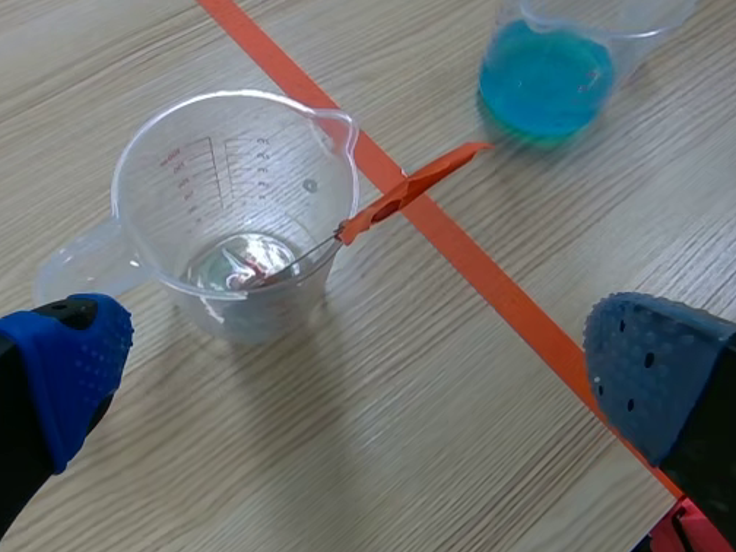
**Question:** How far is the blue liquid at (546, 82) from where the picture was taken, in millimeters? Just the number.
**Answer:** 310

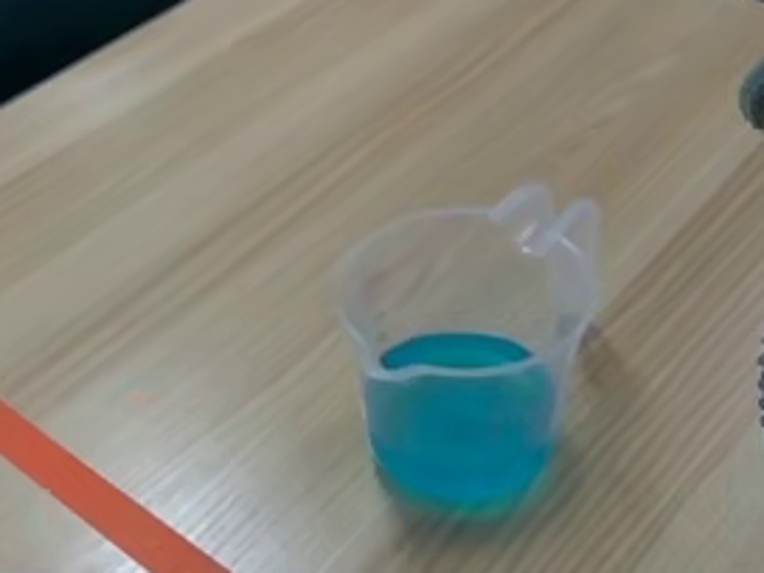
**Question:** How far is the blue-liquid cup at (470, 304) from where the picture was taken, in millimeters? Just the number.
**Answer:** 464

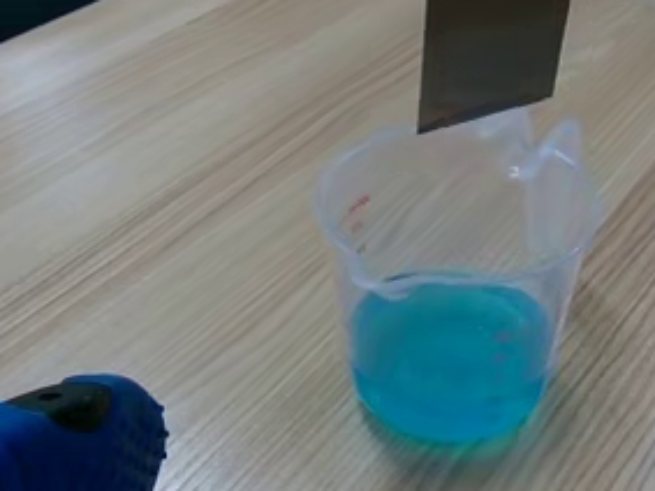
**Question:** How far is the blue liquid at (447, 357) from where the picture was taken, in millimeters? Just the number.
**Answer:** 307

